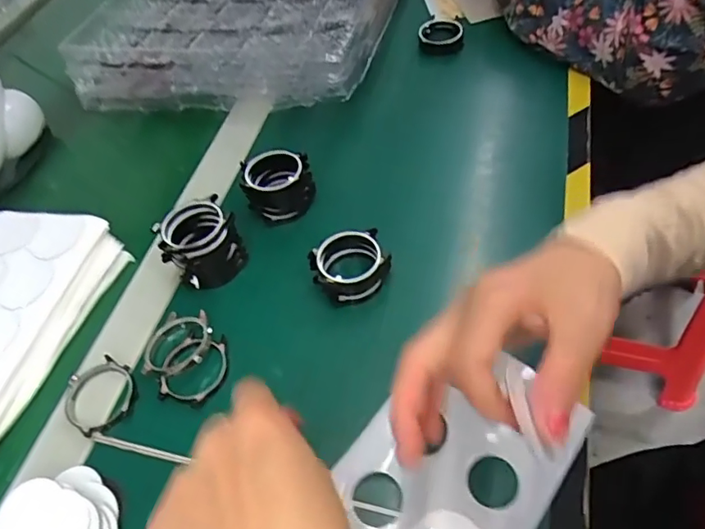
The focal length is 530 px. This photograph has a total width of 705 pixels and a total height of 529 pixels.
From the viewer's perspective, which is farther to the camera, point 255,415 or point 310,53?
point 310,53

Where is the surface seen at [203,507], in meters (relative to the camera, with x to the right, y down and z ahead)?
(-0.056, 0.091, 0.198)

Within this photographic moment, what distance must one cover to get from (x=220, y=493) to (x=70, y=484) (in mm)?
176

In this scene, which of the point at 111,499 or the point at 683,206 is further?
the point at 111,499

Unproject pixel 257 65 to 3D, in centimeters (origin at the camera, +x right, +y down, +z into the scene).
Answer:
(-8.9, -18.7, 49.8)

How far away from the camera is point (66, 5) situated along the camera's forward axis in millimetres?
875

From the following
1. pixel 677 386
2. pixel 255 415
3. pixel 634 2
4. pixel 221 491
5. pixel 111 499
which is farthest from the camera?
pixel 677 386

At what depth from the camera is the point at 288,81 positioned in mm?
484

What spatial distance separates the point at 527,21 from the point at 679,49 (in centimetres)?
16.0

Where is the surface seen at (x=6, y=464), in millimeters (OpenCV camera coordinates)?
(-234, 135, 358)

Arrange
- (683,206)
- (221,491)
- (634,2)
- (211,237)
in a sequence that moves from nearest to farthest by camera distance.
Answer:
(221,491) < (683,206) < (211,237) < (634,2)

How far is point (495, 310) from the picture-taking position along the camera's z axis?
234 millimetres

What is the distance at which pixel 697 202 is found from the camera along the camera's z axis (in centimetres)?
28.5

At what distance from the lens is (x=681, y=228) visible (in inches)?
11.07

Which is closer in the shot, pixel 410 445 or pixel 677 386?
pixel 410 445

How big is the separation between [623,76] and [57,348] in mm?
526

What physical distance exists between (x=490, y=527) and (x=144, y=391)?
0.235 m

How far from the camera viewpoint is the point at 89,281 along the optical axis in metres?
0.432

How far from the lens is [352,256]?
40.7cm

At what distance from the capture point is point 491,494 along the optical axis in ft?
0.969

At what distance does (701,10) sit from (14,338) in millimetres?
567

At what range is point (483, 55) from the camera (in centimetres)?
55.5

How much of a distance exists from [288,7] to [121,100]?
0.674 ft
